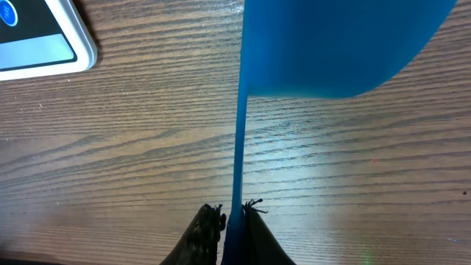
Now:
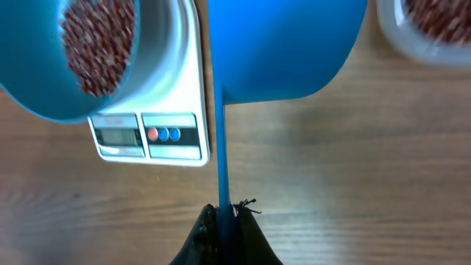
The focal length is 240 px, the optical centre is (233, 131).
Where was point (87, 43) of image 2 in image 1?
out of view
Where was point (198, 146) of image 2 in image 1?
[61, 35]
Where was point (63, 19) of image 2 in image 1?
out of view
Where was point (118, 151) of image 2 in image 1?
out of view
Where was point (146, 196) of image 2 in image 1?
[37, 134]
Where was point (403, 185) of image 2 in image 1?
[443, 55]
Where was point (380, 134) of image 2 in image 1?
out of view
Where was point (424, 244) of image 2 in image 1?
[458, 152]
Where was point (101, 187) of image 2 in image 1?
out of view
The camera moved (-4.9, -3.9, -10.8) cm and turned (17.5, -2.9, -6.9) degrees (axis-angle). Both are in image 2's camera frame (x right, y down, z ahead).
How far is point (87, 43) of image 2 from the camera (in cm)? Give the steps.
In image 1: out of view, so can't triangulate
Estimated depth ≈ 23.4 cm
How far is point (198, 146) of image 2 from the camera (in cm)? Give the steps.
In image 1: (61, 35)
Lens distortion: small
Corrected for the turn = (61, 35) rotated by (-17.5, 2.9, 6.9) degrees = (98, 98)
Parallax in x = 98 − 198 = -100 px
Pixels from centre = 98 − 233 = -135 px
Depth = (focal length × move right − pixels from centre × move ahead) ÷ parallax = (240 × (-4.9) − (-135) × (-10.8)) ÷ (-100) = (-1176 − 1458) ÷ (-100) = -2634 ÷ (-100) = 26.3 cm
